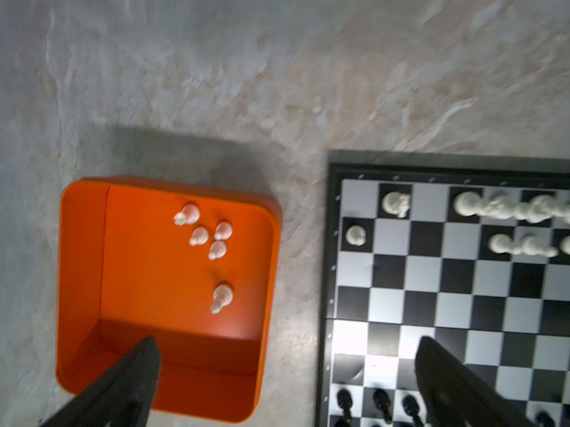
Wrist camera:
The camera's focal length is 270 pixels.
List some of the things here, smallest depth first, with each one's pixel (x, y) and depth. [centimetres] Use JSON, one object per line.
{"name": "white chess piece", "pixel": [540, 208], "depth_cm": 23.3}
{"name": "white chess piece", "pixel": [397, 204], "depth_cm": 23.6}
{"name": "white chess piece", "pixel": [466, 204], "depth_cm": 23.9}
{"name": "white chess piece", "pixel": [530, 245], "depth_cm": 24.0}
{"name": "white chess piece", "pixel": [500, 243], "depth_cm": 24.1}
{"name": "white chess piece", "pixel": [356, 235], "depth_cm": 24.6}
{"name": "black chess piece", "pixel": [410, 406], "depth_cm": 26.1}
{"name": "black chess piece", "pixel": [382, 401], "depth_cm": 26.3}
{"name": "white chess piece", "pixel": [190, 214], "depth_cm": 26.4}
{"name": "black chess piece", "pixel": [344, 399], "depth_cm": 26.5}
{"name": "white chess piece", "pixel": [223, 230], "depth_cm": 26.7}
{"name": "white chess piece", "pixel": [223, 294], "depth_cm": 26.8}
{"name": "white chess piece", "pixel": [218, 249], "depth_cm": 26.8}
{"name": "white chess piece", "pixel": [200, 235], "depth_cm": 27.0}
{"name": "orange plastic bin", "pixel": [129, 271], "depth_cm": 28.6}

